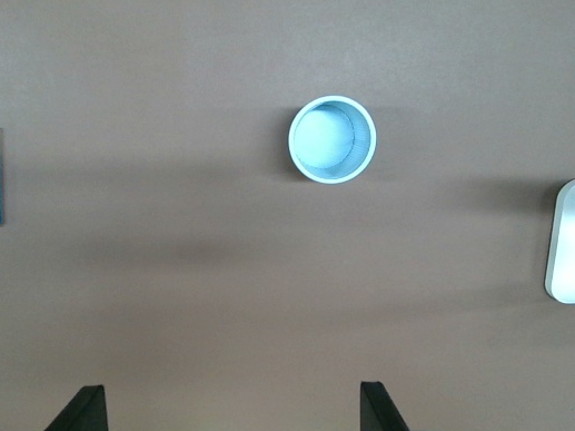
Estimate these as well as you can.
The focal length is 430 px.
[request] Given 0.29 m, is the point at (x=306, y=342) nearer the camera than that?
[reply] No
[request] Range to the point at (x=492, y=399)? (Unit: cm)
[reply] 64.2 cm
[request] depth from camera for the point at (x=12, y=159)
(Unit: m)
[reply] 0.537 m
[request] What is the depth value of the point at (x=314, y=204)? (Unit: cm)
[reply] 56.4 cm
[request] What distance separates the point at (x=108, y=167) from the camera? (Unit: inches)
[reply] 21.4 in
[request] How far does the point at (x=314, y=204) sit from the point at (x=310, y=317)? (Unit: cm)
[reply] 16.2 cm
